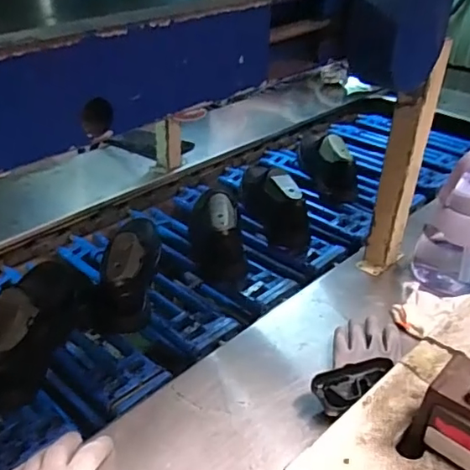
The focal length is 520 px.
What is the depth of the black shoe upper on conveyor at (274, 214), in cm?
99.3
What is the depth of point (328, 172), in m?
1.077
